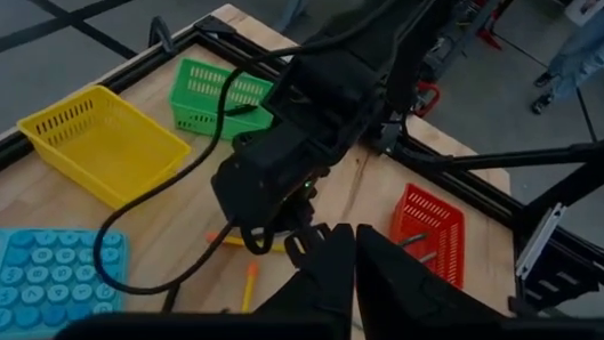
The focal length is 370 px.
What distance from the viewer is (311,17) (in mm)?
2799

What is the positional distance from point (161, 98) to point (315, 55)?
0.377 m

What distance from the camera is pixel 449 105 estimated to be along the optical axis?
277.2cm

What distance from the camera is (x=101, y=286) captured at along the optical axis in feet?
1.226

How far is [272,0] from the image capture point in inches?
111.06

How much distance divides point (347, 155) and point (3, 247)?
49.4cm

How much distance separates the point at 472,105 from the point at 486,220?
98.41 inches

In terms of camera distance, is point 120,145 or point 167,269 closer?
point 167,269

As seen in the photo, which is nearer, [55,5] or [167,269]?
[167,269]

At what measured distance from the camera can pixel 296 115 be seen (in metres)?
0.305

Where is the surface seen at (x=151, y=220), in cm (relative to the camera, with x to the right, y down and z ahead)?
(-18.5, 6.3, 46.5)

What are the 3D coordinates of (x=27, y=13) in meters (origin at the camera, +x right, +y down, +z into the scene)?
(-1.295, -0.742, 1.842)

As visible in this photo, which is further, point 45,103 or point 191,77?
point 45,103

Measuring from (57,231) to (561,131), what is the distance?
3.922m

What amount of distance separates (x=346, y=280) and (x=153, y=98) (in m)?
0.585

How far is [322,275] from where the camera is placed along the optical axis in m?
0.072

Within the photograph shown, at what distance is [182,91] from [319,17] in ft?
8.169

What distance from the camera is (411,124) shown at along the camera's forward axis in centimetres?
81.2

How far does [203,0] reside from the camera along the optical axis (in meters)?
2.477

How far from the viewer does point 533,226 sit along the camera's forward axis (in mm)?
681

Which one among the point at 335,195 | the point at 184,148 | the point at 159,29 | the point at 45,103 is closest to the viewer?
the point at 184,148

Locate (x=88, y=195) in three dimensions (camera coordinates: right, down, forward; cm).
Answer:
(-25.5, 3.1, 45.6)

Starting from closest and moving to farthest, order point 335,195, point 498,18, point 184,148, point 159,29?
1. point 184,148
2. point 335,195
3. point 159,29
4. point 498,18
